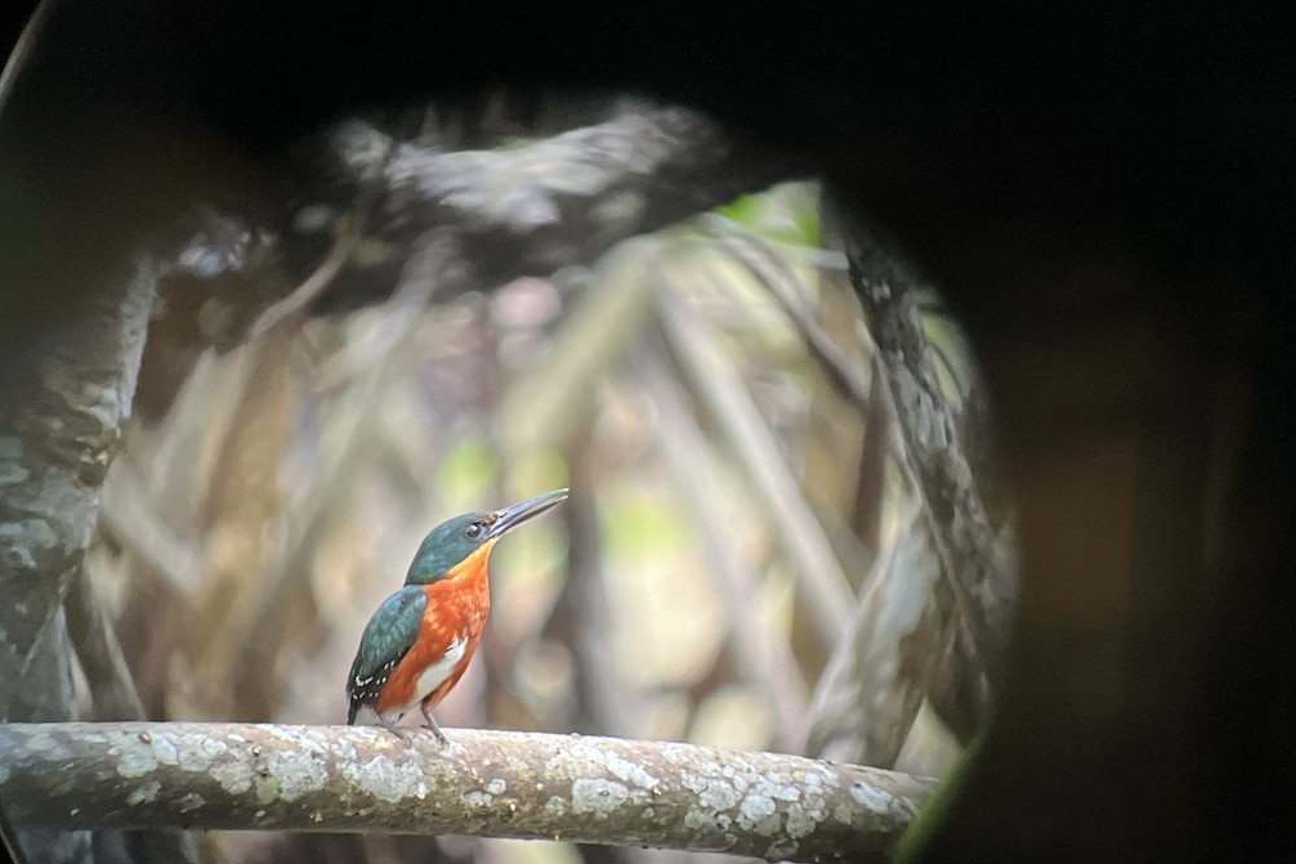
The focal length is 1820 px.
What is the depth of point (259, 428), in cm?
70.4
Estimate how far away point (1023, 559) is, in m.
0.708
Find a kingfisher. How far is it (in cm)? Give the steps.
Position in the image: (432, 619)
Endpoints: (366, 721), (552, 489)
Apparent size = √((552 - 366)² + (721 - 489)²) = 297 px
True size ≈ 11.5 cm
Distance from the camera = focal length · true size / apparent size = 1820 · 11.5 / 297 = 70.5 cm
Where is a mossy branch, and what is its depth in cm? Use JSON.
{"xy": [447, 786], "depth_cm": 69.5}
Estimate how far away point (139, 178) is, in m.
0.682
